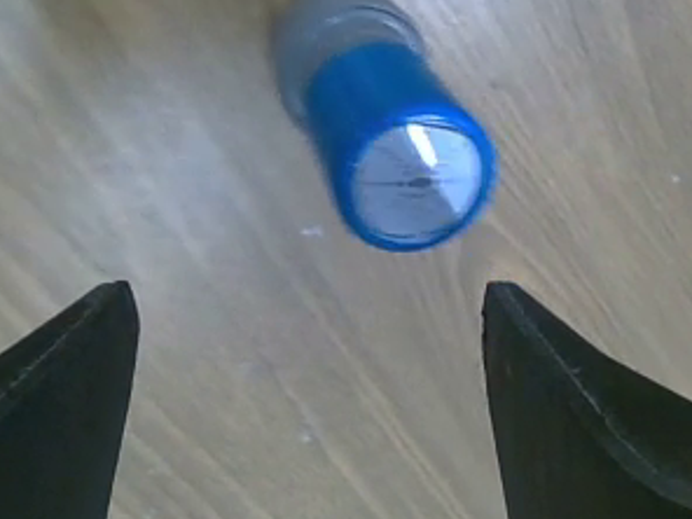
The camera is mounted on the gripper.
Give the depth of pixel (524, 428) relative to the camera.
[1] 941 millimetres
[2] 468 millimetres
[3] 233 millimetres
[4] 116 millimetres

[4] 116 millimetres

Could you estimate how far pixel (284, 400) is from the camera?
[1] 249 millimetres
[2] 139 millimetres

[1] 249 millimetres

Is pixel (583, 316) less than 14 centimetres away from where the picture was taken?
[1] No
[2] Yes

[1] No

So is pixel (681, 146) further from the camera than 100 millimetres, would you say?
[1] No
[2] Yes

[2] Yes

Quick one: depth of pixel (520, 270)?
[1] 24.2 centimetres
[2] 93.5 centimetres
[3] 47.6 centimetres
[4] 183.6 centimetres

[1] 24.2 centimetres

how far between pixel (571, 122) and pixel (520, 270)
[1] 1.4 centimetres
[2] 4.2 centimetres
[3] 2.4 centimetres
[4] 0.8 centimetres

[2] 4.2 centimetres

